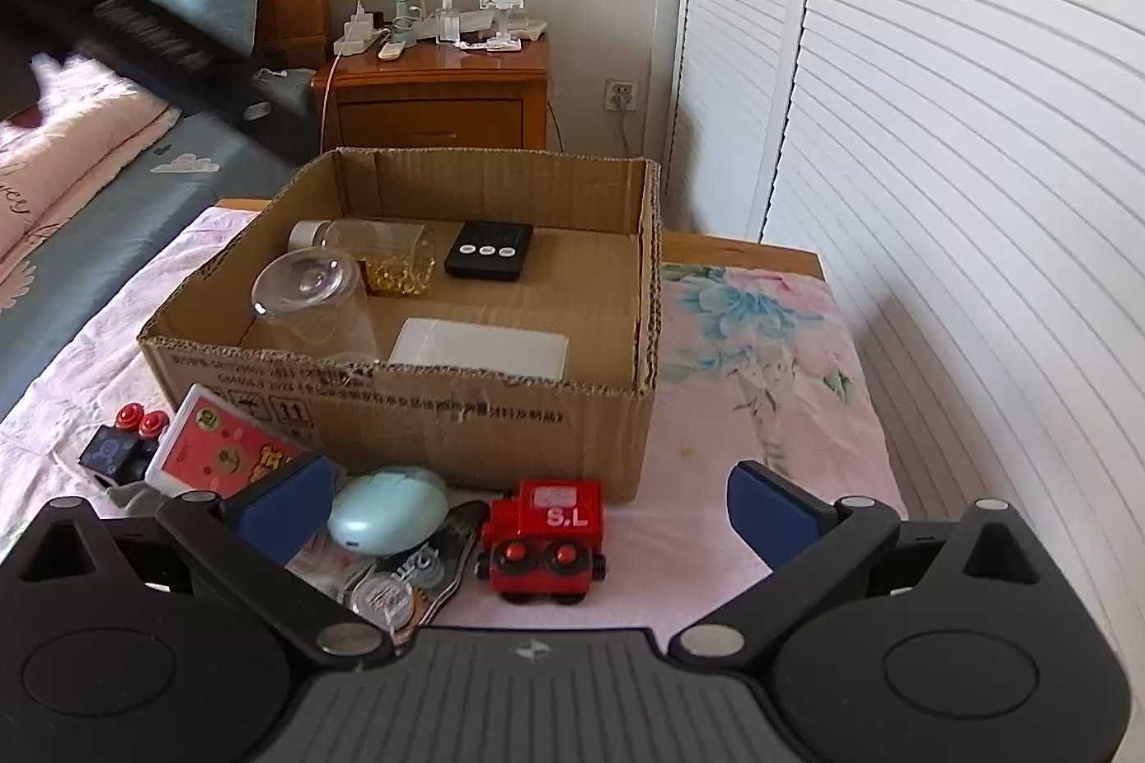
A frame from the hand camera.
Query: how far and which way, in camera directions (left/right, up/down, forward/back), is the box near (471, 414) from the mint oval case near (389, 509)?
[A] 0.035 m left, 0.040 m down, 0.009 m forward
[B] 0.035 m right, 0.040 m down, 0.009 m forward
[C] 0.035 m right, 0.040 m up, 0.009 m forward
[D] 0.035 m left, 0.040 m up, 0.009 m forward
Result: [C] 0.035 m right, 0.040 m up, 0.009 m forward
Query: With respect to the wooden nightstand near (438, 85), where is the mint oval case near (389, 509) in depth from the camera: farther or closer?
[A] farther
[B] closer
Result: [B] closer
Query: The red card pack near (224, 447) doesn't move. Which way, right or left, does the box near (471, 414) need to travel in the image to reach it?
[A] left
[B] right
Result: [A] left
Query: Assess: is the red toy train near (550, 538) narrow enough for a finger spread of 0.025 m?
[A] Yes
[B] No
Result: [B] No
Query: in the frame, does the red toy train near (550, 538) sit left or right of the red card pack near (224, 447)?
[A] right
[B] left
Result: [A] right
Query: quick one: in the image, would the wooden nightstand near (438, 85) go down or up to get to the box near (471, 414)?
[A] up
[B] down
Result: [B] down
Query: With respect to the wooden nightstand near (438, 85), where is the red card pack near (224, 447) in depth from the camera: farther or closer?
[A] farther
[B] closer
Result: [B] closer
